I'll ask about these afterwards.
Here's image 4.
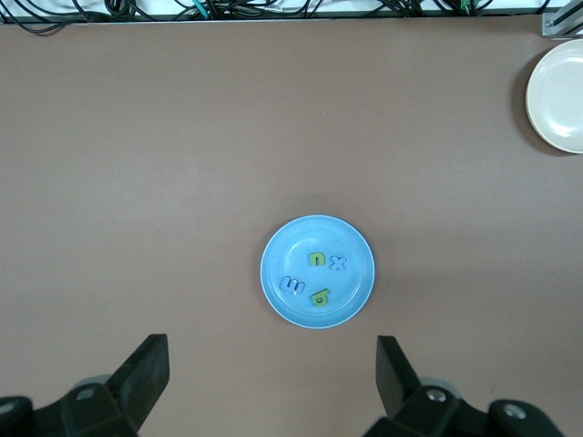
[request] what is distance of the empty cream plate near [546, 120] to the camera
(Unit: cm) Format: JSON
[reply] {"estimate_cm": 63.1}
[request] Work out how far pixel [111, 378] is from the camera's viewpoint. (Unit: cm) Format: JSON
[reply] {"estimate_cm": 11.7}
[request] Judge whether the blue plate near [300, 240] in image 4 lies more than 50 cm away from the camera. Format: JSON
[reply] {"estimate": true}
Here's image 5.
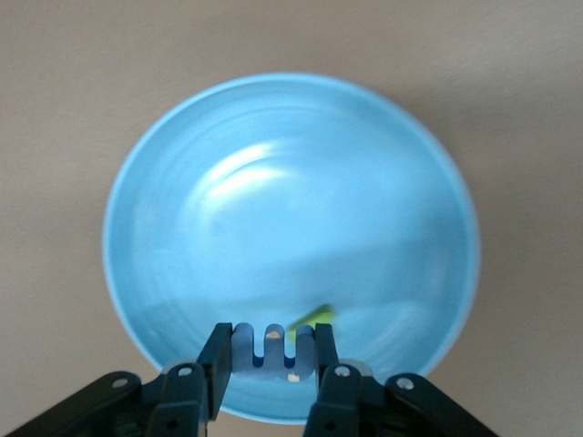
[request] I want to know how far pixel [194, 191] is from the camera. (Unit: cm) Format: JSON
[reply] {"estimate_cm": 20.2}
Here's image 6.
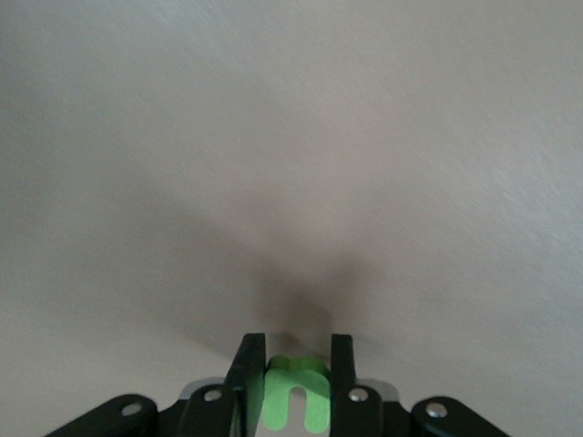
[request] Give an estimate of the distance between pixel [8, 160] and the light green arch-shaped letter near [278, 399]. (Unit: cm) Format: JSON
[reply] {"estimate_cm": 12.7}
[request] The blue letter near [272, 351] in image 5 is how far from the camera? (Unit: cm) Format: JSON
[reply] {"estimate_cm": 15.1}
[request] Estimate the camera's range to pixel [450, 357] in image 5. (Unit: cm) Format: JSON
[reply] {"estimate_cm": 22.7}
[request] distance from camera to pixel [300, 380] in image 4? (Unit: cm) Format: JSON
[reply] {"estimate_cm": 64.6}
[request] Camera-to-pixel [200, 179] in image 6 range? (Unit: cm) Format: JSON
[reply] {"estimate_cm": 16.2}
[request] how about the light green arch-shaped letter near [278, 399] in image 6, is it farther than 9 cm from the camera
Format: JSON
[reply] {"estimate": true}
